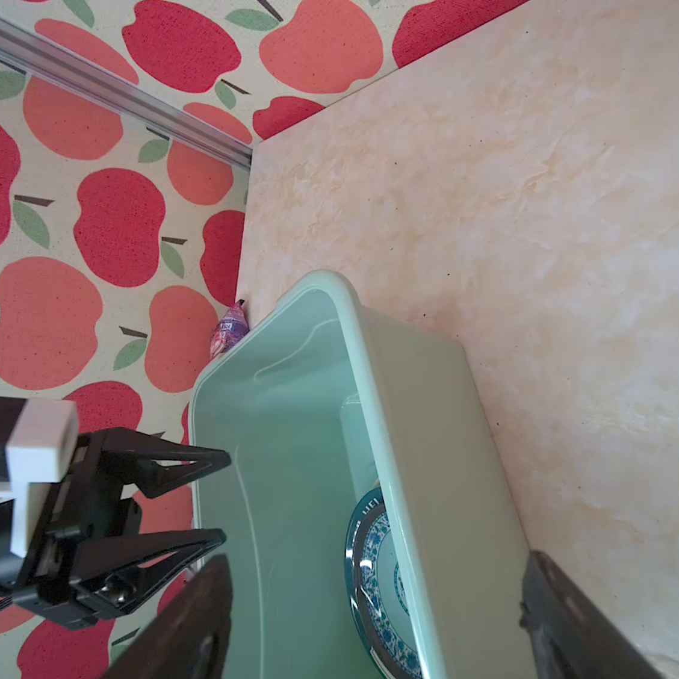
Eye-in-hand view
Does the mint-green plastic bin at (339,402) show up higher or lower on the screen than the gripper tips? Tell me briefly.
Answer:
The mint-green plastic bin at (339,402) is higher in the image.
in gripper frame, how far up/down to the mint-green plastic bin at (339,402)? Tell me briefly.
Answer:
Move the gripper 206 millimeters down.
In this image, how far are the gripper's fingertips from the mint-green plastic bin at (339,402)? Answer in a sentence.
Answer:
Measured at the fingertips, my distance to the mint-green plastic bin is 436 millimeters.
